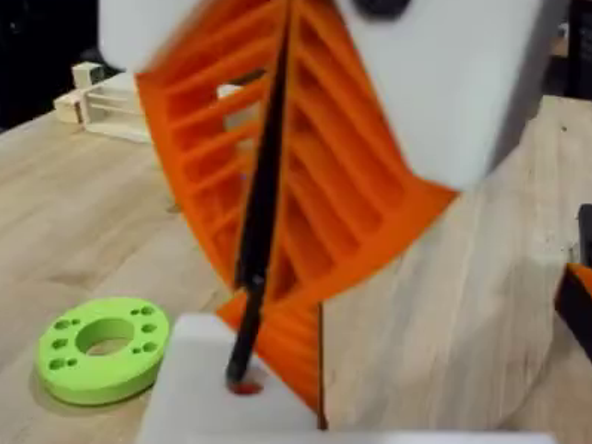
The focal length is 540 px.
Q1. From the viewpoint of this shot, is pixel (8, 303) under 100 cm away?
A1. yes

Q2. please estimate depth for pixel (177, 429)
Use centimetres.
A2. I'd estimate 11.6 cm.

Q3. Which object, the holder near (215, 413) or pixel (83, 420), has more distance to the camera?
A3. Pixel (83, 420) is the farther one.

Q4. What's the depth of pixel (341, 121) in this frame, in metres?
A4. Roughly 0.120 m.

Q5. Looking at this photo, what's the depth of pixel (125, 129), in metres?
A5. Depth: 0.706 m.

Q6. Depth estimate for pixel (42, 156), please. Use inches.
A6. 25.7 in, roughly.

